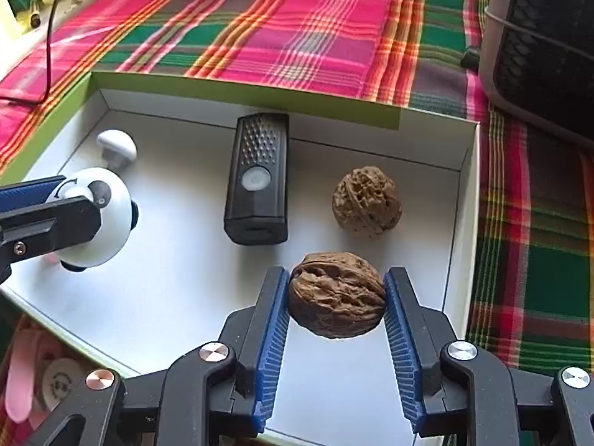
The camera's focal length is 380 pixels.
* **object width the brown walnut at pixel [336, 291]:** 3cm
